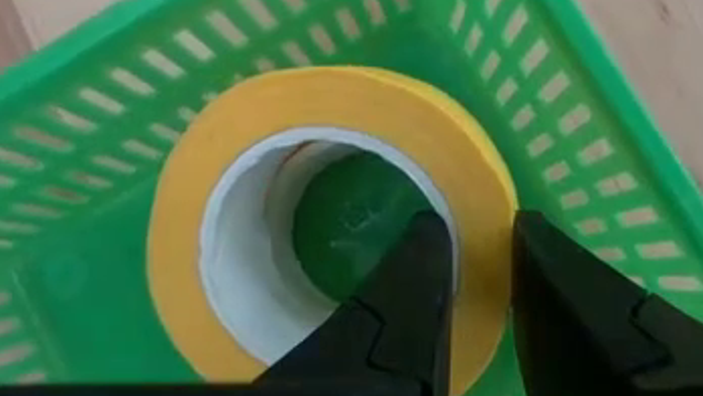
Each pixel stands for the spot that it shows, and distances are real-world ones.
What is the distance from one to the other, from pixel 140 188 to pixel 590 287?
0.120 metres

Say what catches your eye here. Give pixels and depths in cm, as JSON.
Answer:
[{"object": "yellow tape roll", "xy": [332, 213], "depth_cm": 16.0}]

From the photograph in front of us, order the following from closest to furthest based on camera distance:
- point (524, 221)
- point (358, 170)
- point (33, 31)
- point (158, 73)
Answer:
1. point (524, 221)
2. point (158, 73)
3. point (358, 170)
4. point (33, 31)

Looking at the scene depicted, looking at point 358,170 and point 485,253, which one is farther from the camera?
point 358,170

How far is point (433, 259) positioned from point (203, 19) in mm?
66

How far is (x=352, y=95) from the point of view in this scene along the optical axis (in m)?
0.109

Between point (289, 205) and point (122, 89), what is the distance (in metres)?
0.041

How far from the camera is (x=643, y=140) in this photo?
101mm

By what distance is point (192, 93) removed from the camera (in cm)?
14.4

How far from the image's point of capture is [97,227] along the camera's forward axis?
17.0cm

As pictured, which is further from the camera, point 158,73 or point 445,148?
point 158,73

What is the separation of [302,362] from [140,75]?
84mm

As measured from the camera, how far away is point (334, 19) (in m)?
0.144

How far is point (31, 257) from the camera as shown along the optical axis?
0.565 ft

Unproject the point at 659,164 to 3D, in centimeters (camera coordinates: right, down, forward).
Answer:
(4.9, -0.5, 10.0)

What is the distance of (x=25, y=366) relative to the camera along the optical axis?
16.7 cm

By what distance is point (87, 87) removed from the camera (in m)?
0.126

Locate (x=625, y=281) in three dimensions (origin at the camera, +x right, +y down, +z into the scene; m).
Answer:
(0.034, 0.010, 0.080)
